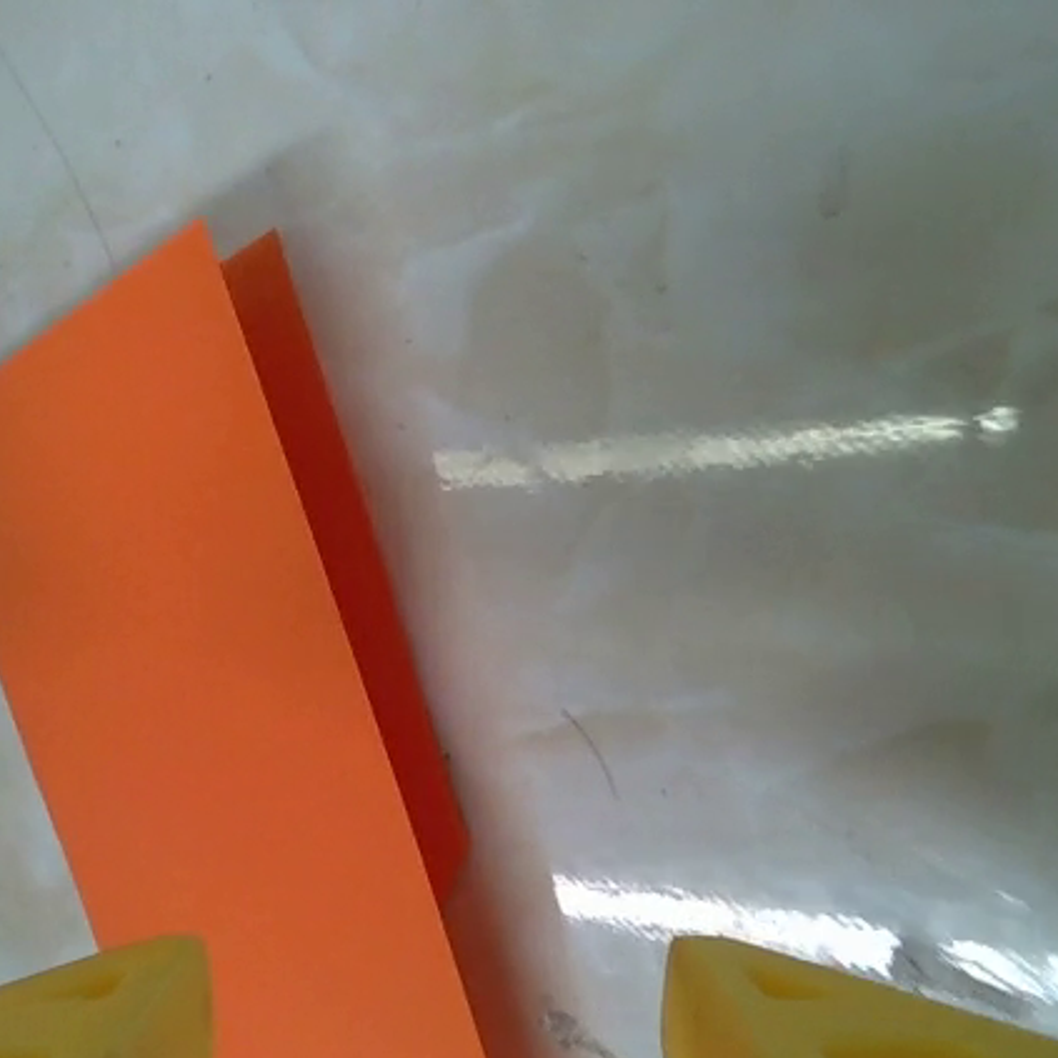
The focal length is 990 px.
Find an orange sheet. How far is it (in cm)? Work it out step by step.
Location: (258, 273)
Edge pixels: (248, 245), (454, 875)
Size in pixels = √((454 - 248)² + (875 - 245)²) = 663 px
Actual size ≈ 10.0 cm
Depth = focal length · actual size / size in pixels = 990 · 10.0 / 663 = 14.9 cm
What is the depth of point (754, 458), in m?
0.12
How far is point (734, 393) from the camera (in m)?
0.12
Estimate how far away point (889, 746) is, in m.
0.11
